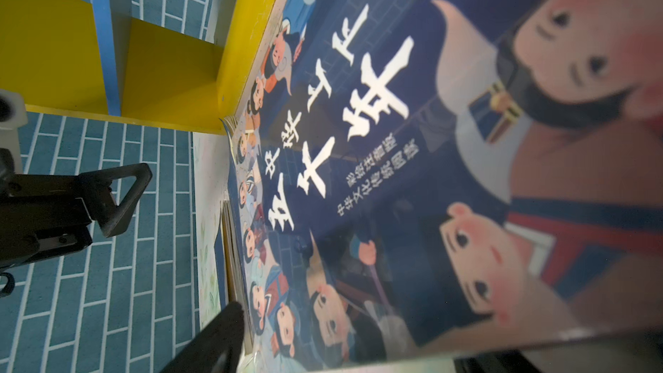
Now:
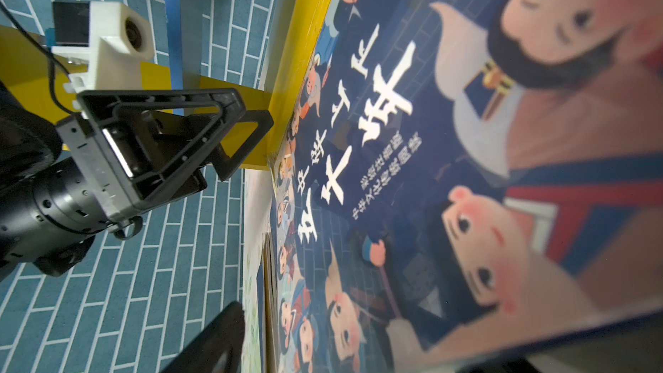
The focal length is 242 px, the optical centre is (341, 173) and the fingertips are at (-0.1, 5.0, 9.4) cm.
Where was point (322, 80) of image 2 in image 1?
[294, 53]
